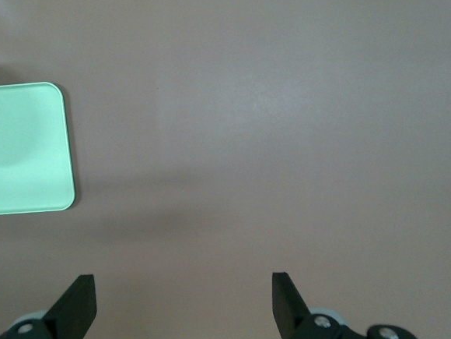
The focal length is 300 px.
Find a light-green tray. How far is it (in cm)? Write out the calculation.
Pixel: (12, 168)
Opposite edges: (5, 85), (14, 213)
Size in the image = √((14 - 5)² + (213 - 85)²) = 128 px
True size ≈ 26.8 cm
Distance = focal length · true size / size in the image = 300 · 26.8 / 128 = 62.8 cm
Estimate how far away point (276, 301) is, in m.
0.143
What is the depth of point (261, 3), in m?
0.588
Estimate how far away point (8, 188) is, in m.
0.636
